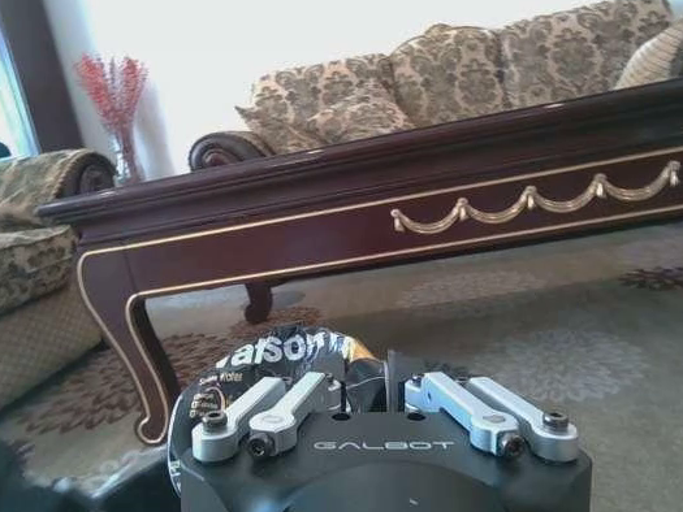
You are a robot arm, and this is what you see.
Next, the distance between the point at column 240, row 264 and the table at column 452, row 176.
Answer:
Straight line: 39.8 centimetres.
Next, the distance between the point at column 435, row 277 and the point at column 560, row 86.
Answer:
Straight line: 122.1 centimetres.
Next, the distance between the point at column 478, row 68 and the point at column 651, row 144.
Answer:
Straight line: 181.5 centimetres.
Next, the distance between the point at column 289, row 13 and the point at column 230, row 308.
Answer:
Straight line: 175.3 centimetres.
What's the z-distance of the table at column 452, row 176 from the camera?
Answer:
Looks like 82.8 centimetres.
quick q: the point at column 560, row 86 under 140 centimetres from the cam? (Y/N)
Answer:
N
